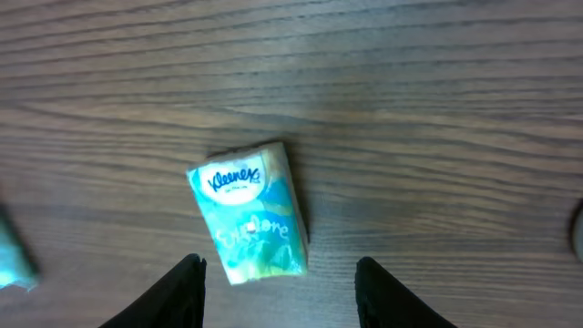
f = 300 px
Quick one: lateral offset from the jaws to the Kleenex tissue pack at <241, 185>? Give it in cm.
2.5 centimeters left
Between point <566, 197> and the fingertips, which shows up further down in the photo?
the fingertips
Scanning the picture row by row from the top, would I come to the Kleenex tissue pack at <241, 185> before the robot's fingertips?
yes
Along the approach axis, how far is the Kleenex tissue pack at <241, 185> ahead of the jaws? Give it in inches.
2.5 inches
